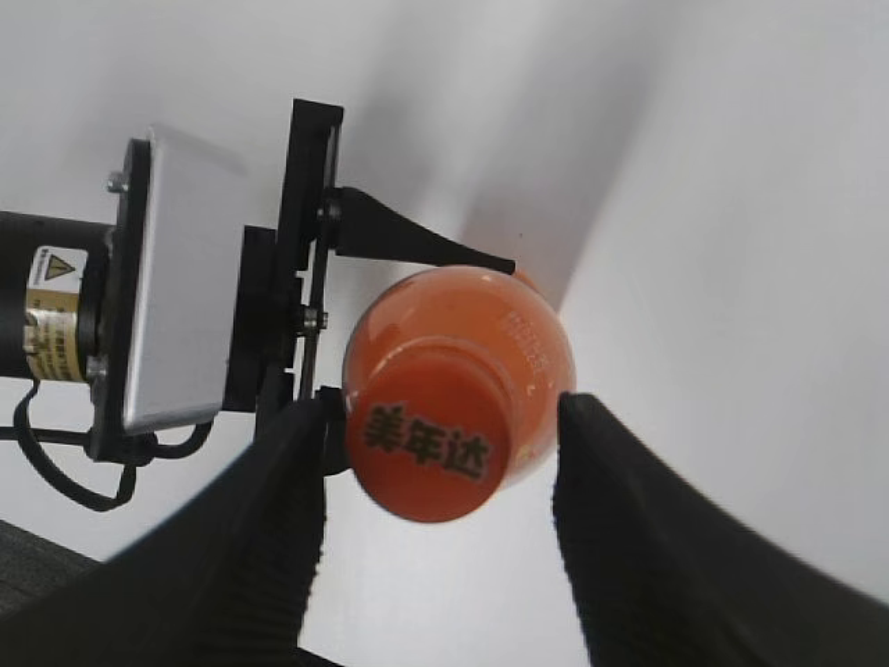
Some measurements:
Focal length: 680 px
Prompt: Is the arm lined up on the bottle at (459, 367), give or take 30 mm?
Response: yes

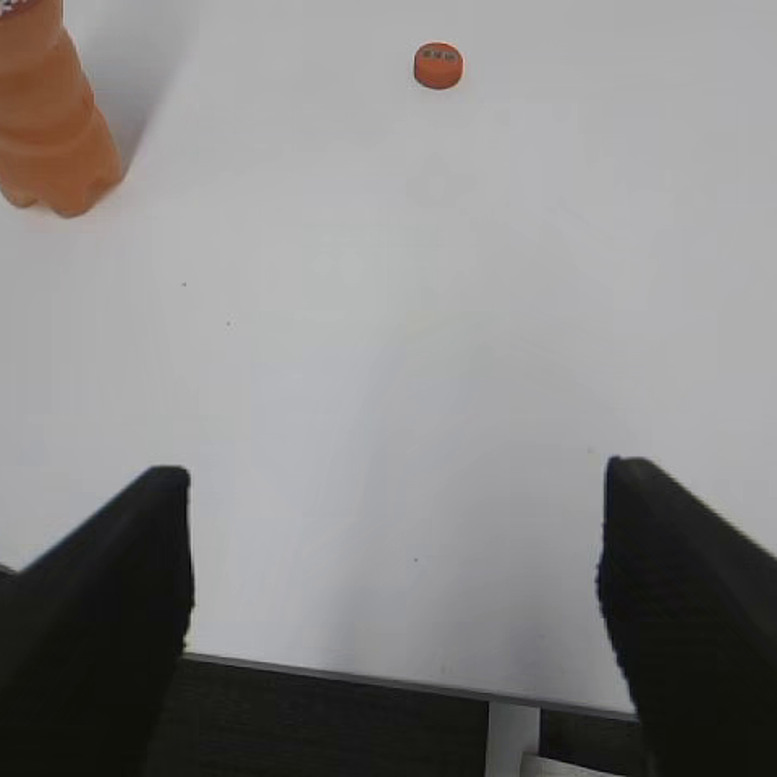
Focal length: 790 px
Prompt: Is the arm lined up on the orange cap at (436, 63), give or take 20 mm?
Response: no

